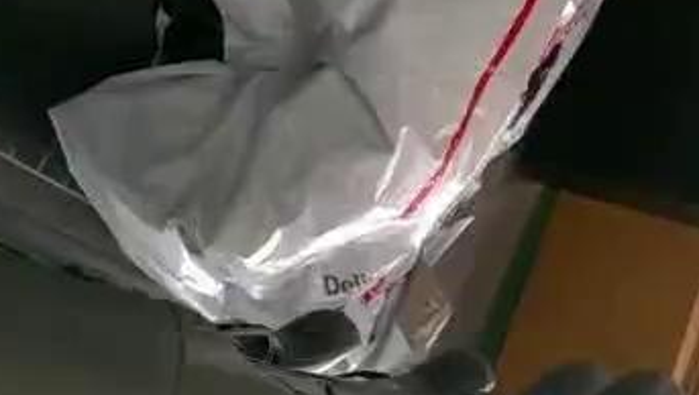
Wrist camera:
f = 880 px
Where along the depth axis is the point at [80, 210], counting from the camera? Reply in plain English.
About 26.9 cm from the camera.
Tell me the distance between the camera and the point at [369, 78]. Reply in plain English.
Around 23.5 cm.
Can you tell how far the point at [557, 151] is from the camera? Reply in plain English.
Maybe 45.9 cm.
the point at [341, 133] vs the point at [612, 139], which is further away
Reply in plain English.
The point at [612, 139] is further away.
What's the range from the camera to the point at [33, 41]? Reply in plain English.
Depth: 24.3 cm.
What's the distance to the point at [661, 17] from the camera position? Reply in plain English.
It's about 45.5 cm away.
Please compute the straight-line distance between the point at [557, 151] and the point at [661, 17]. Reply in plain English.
9.3 cm or so.
